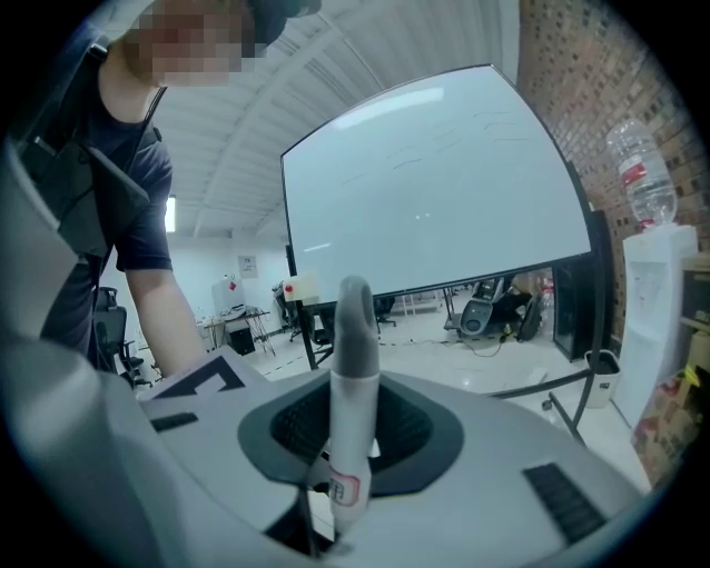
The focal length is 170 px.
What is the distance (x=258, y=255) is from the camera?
13.128 ft

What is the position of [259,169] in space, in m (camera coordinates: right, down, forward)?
(-1.453, -1.749, 2.052)

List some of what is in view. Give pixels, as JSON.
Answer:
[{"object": "slim grey-white handle", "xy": [352, 379]}]

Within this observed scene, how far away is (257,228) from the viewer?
151.60 inches

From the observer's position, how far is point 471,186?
1.365 feet

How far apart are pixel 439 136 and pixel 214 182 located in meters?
2.852

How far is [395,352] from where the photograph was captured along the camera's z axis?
184.3 centimetres

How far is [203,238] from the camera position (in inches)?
119.02

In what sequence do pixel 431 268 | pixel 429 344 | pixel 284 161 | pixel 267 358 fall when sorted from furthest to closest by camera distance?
pixel 267 358, pixel 429 344, pixel 284 161, pixel 431 268

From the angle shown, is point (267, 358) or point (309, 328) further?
point (267, 358)

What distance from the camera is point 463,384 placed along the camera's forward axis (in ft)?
3.309

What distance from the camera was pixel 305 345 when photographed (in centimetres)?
80.7

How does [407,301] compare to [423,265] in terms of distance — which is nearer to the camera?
[423,265]

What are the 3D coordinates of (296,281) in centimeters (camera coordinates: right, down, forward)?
(-23.3, -0.9, 64.6)

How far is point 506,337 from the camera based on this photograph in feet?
4.432

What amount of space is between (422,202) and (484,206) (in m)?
0.196

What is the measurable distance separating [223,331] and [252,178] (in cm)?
261.2

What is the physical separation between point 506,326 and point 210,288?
5117 mm
